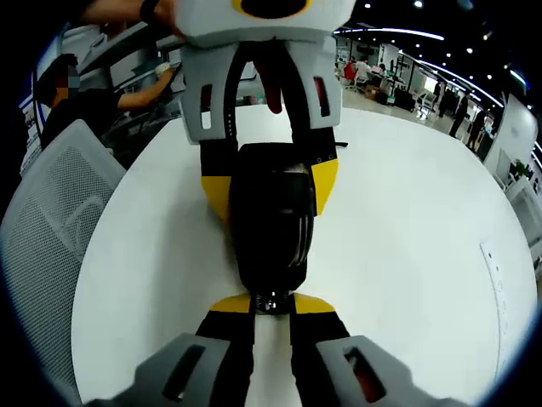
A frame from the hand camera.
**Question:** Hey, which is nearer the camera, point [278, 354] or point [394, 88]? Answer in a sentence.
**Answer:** It looks like point [278, 354] is nearer.

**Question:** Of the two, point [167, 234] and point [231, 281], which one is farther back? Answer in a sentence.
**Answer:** Point [167, 234], it's more distant.

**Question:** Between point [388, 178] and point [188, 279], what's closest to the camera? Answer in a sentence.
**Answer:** I'd say point [188, 279].

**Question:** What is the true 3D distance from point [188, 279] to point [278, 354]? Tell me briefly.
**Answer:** ~9.6 cm

